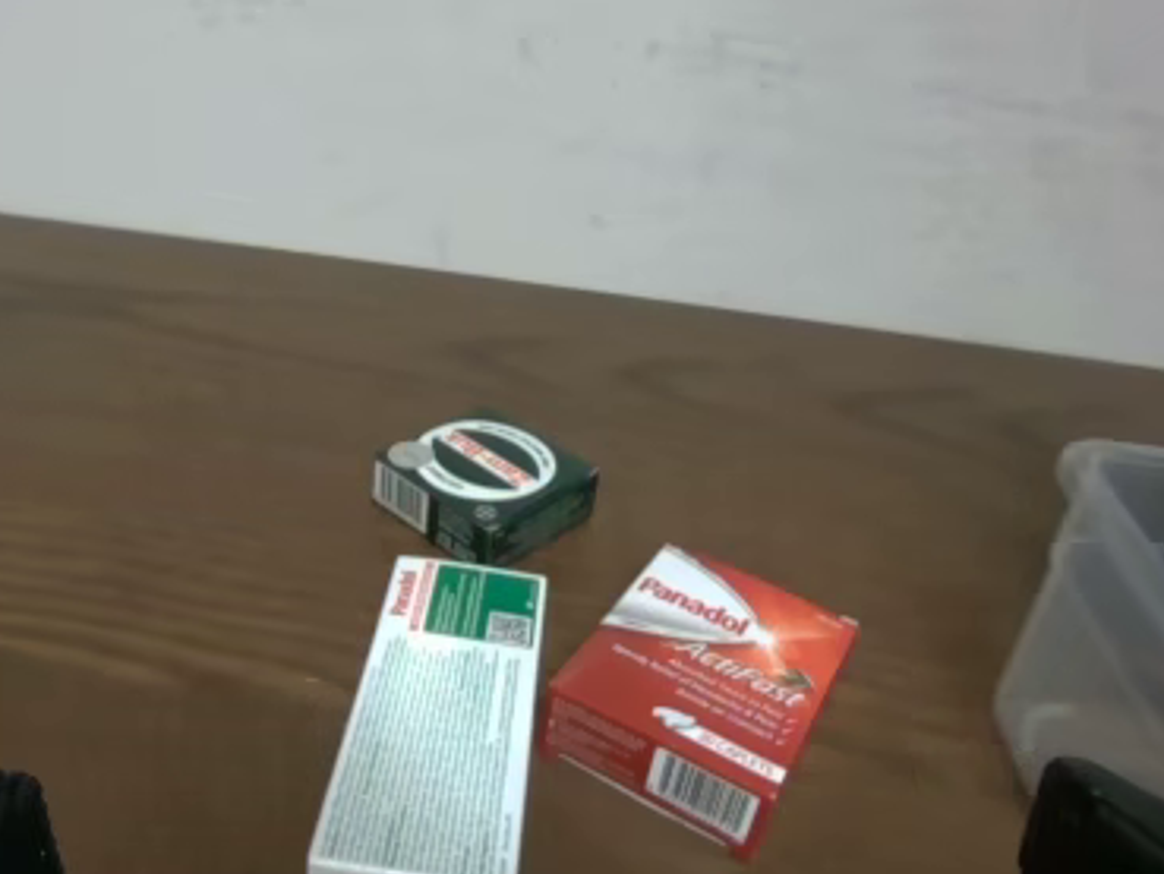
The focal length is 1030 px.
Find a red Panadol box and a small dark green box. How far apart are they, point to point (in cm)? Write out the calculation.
Red Panadol box: at (692, 686), depth ≈ 30.1 cm
Small dark green box: at (484, 484), depth ≈ 38.2 cm
Gap in the image plane ≈ 8.6 cm
Depth gap = 38.2 - 30.1 = 8.1 cm
Straight-line distance = √(gap in the image plane² + depth gap²) = √(8.6² + 8.1²) = 11.8 cm
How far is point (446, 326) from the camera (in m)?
0.546
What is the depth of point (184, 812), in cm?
27.7
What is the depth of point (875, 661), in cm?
36.5
